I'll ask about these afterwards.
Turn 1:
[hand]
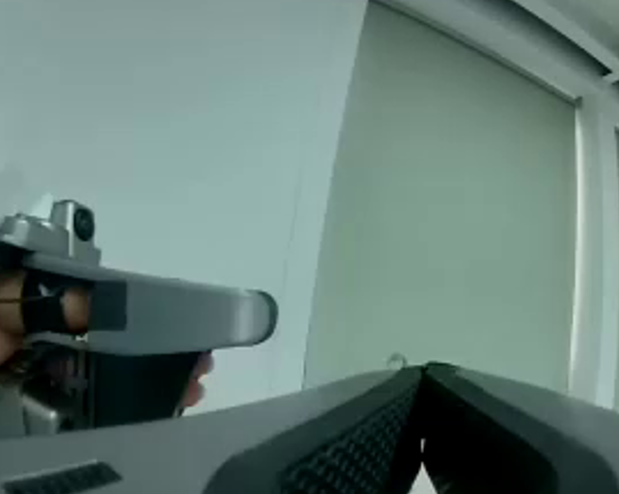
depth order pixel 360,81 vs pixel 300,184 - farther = pixel 360,81
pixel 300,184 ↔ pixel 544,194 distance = 1.37 m
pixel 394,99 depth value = 1.35 m
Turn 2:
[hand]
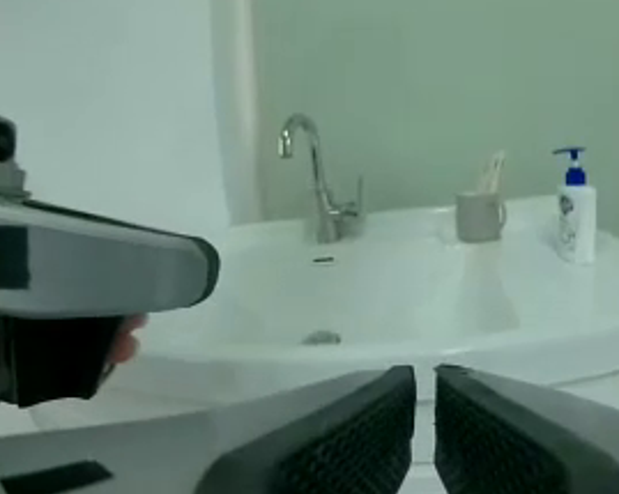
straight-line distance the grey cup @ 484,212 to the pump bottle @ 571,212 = 0.20 m
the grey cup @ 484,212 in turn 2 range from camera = 0.58 m
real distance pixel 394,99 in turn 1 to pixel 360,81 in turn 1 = 0.17 m
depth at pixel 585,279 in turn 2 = 0.35 m
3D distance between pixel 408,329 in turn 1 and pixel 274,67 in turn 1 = 1.10 m
